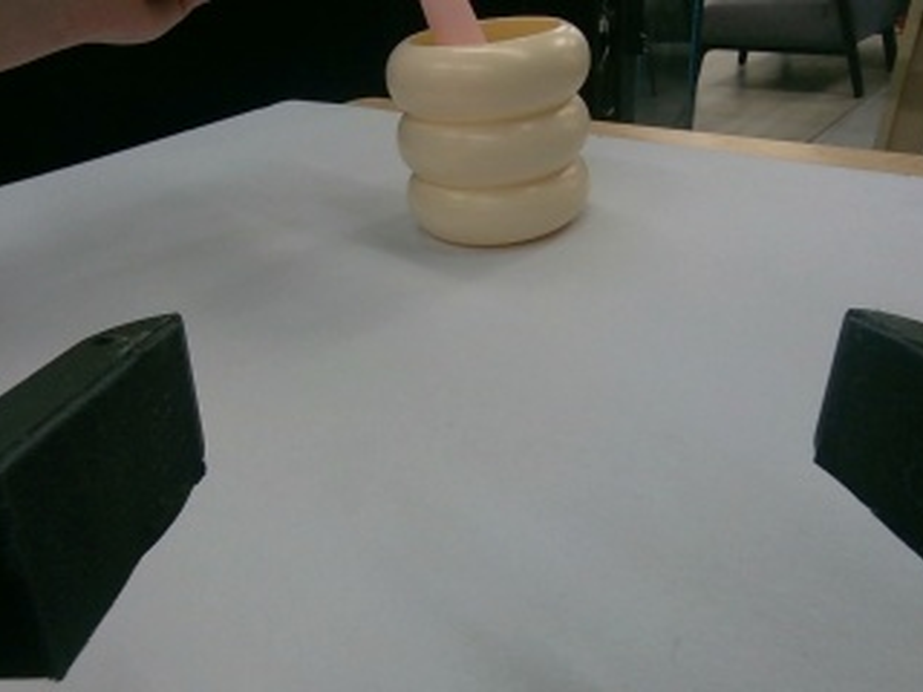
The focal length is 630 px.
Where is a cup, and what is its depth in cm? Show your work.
Location: (491, 134)
Opposite edges: (399, 131), (586, 131)
Size in the image = 586 - 399 = 187 px
Actual size ≈ 9.5 cm
Depth = focal length * actual size / size in the image = 630 * 9.5 / 187 = 32.0 cm
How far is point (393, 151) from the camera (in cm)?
50.3
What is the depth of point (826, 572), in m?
0.16
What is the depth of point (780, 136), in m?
2.49
